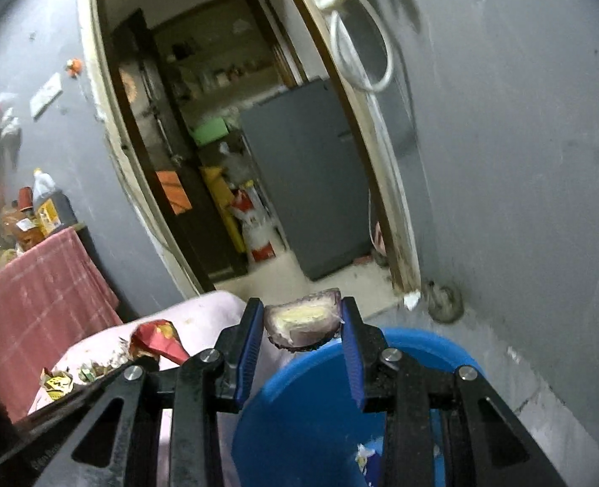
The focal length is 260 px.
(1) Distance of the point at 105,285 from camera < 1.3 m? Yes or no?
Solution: yes
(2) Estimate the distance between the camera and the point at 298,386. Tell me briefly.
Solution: 0.305 m, roughly.
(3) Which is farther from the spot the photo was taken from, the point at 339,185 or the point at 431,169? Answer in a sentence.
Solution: The point at 339,185 is the farther one.
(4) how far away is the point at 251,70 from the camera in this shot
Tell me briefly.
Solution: Looks like 1.604 m.
